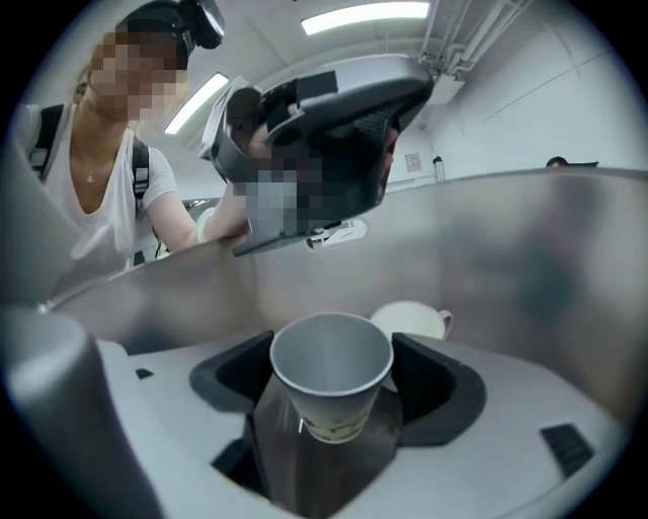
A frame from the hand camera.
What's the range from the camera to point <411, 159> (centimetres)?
372.0
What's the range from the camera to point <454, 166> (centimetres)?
272.7
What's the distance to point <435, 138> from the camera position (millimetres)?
3010
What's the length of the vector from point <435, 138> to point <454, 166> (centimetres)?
112.8
